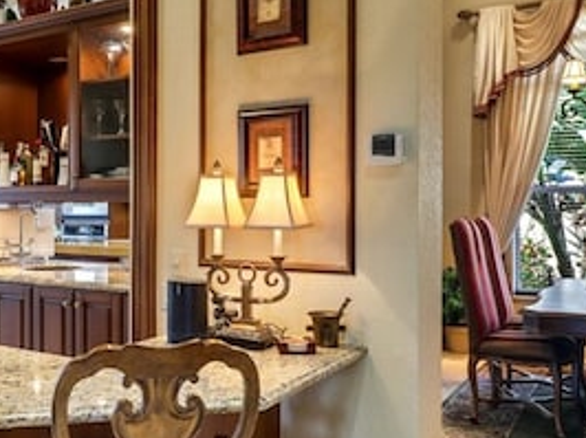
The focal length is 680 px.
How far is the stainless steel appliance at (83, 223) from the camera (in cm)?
449.6
